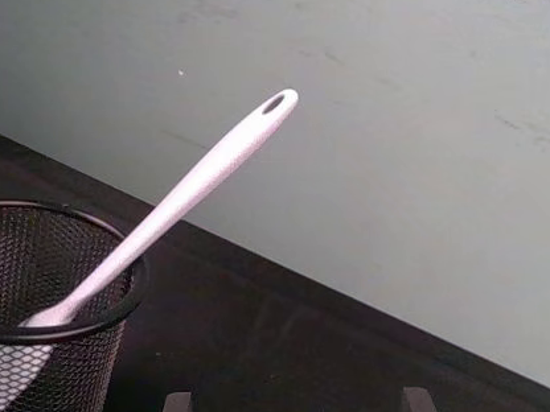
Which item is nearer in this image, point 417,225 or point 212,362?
point 212,362

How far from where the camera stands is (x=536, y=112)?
62.7 centimetres

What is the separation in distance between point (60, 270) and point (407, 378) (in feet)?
0.830

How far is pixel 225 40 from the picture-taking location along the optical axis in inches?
27.61

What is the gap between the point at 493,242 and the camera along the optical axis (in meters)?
0.694

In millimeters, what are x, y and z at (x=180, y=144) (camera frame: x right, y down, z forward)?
(-141, -91, 774)

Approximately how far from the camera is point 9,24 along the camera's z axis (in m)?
0.785

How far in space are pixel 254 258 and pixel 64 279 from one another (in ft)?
0.663

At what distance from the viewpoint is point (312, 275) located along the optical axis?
0.787 m

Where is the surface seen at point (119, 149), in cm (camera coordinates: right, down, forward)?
(-24.2, -8.7, 80.7)

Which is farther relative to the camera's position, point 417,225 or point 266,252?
point 266,252

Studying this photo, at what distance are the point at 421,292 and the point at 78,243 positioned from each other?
0.600 meters

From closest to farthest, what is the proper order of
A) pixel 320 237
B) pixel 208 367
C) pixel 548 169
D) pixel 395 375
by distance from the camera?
pixel 208 367 → pixel 395 375 → pixel 548 169 → pixel 320 237

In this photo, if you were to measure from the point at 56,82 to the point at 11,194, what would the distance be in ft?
1.483

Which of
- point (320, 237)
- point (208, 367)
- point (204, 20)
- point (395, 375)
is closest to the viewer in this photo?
point (208, 367)

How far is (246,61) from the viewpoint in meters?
0.703

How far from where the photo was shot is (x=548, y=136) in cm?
63.3

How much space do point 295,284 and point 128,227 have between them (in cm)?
14.1

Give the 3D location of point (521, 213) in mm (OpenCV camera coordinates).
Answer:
(315, 10, 671)

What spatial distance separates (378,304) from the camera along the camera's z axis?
0.775 metres

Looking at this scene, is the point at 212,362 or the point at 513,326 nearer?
the point at 212,362

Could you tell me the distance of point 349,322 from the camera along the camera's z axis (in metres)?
0.401

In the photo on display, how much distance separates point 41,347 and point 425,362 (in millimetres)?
297
